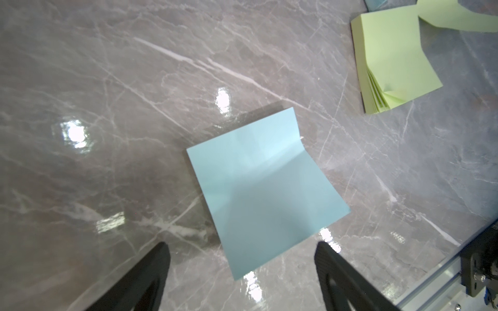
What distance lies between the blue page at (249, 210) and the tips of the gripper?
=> 22 millimetres
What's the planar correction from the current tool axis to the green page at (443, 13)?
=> 217 millimetres to the right, 129 millimetres up
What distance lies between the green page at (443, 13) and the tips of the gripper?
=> 303 millimetres
